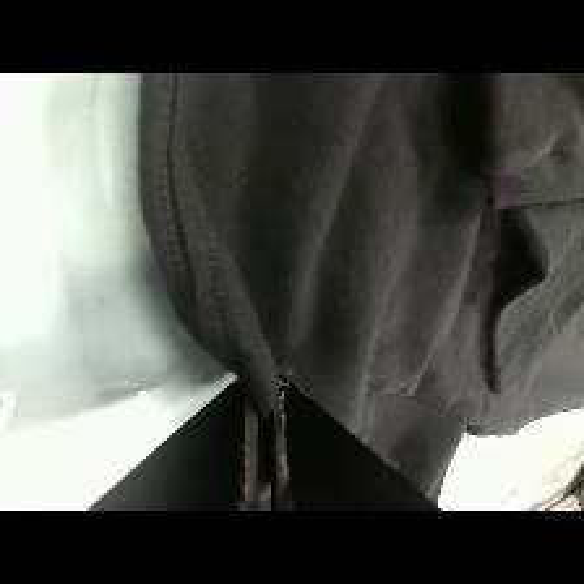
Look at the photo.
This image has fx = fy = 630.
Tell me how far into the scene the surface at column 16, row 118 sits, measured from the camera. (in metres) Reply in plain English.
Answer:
Estimated at 0.105 meters.
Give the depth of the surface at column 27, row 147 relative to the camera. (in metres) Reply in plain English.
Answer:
It's 0.108 meters away.
